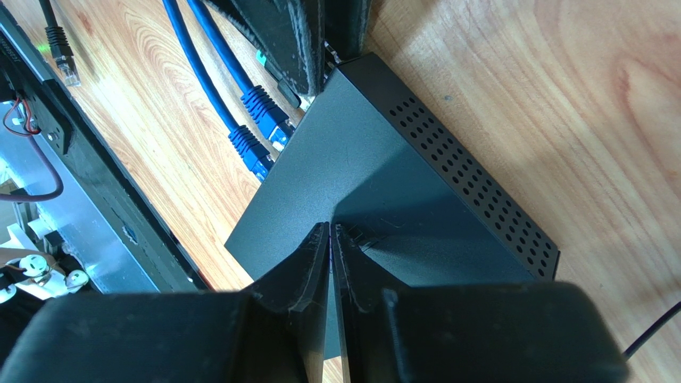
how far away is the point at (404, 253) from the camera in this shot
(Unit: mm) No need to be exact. Approx. 131 millimetres
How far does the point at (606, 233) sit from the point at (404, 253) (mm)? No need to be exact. Approx. 66 millimetres
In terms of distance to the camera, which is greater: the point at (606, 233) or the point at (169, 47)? The point at (169, 47)
